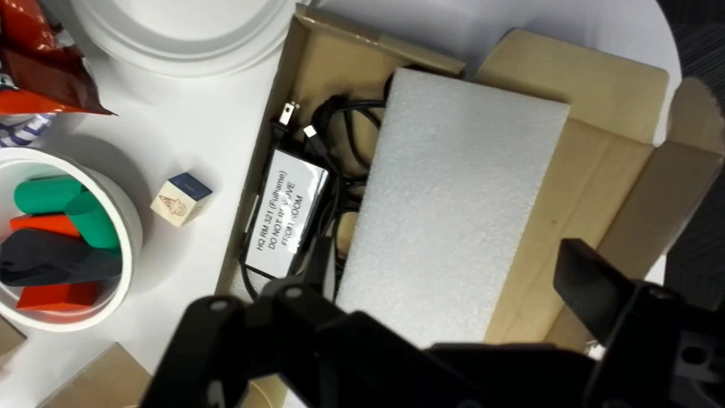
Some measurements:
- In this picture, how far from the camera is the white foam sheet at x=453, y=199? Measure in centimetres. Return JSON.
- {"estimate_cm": 28.0}
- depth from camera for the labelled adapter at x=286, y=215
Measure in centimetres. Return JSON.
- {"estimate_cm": 32.1}
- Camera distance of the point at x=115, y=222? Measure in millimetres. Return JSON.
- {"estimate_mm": 315}
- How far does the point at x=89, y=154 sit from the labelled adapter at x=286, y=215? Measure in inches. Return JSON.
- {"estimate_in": 7.7}
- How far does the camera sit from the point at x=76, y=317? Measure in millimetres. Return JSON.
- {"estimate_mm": 350}
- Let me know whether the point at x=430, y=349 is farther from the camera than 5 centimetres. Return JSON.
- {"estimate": true}
